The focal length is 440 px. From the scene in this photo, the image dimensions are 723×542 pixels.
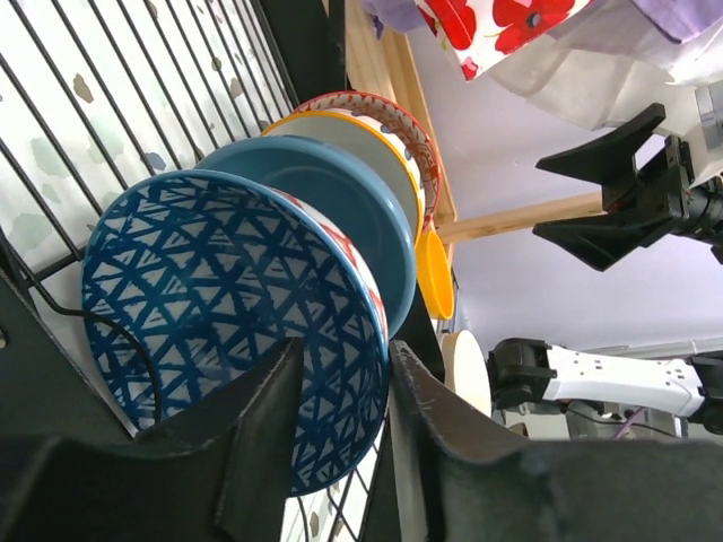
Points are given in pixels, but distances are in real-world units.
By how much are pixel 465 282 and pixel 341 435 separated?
2.633 feet

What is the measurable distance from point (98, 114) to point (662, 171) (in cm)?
45.9

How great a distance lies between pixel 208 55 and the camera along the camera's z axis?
28.2 centimetres

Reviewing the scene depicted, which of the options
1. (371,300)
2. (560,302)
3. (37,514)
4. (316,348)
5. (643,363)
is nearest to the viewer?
(37,514)

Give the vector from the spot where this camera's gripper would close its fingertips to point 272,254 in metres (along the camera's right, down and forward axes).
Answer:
(-0.027, -0.032, 0.014)

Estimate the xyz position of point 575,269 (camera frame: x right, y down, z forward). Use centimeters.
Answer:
(39.9, -1.0, 84.7)

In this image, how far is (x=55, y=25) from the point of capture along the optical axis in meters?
0.19

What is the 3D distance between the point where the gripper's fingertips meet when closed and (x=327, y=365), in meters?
0.02

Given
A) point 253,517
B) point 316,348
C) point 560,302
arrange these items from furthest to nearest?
point 560,302, point 316,348, point 253,517

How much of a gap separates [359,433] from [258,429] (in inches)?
2.35

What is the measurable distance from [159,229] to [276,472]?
3.69 inches

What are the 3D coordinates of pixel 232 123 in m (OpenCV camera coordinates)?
(-0.092, -0.101, 0.294)

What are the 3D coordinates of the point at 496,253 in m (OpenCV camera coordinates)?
(0.252, -0.042, 0.869)

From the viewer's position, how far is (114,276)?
6.22 inches

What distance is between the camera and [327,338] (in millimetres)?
163

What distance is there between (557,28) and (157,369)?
422mm

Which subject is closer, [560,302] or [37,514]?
[37,514]

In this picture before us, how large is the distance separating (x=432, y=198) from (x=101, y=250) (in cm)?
19.7

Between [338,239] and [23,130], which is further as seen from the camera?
[23,130]

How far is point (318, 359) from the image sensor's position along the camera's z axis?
16.4 cm

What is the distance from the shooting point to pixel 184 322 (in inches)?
6.79

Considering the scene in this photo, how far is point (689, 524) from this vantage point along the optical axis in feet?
0.10

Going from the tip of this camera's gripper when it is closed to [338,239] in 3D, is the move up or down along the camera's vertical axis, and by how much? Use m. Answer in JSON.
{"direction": "up", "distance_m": 0.034}

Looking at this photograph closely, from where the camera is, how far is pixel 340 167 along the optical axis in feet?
0.58

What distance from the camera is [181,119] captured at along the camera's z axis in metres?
0.25

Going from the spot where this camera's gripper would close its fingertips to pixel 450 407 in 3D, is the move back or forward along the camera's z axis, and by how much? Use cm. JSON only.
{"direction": "back", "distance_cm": 6.0}

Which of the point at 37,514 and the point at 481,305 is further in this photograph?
the point at 481,305
